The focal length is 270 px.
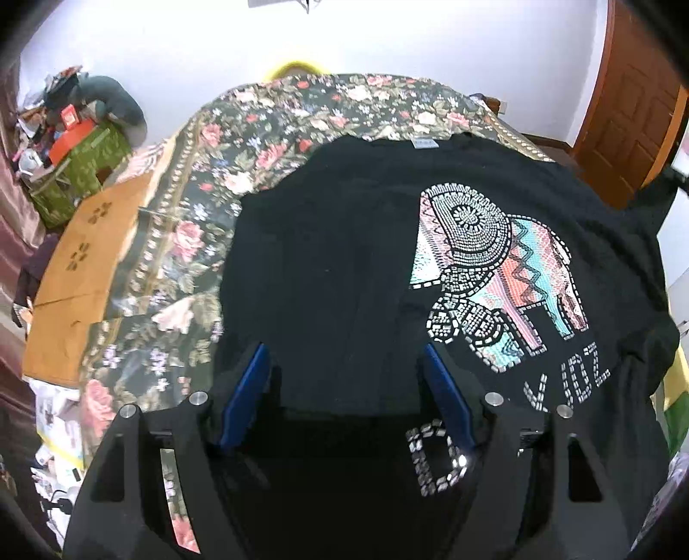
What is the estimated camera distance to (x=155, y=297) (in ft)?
0.88

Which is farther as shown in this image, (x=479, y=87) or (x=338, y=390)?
(x=479, y=87)

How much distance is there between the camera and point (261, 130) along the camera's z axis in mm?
422

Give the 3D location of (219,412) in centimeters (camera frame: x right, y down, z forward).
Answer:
(-3.8, 4.0, 6.6)

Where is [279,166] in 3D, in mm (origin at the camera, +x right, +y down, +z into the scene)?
(-95, -160, 347)

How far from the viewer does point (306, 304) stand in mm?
150

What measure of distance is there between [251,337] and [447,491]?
13.4 cm

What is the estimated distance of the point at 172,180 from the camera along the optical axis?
0.36m

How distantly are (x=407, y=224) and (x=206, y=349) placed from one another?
0.17 m

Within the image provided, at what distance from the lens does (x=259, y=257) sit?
181 millimetres

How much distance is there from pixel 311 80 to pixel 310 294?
578 mm

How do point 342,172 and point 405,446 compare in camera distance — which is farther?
point 342,172

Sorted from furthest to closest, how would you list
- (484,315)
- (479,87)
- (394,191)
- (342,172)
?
(479,87) > (342,172) > (394,191) > (484,315)

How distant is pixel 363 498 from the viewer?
0.293 ft

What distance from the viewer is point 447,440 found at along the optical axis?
0.10 meters

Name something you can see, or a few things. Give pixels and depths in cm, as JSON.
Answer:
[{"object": "black T-shirt", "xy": [327, 267], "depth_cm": 16.3}]

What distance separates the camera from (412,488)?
3.53 inches

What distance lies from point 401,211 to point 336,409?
0.448ft
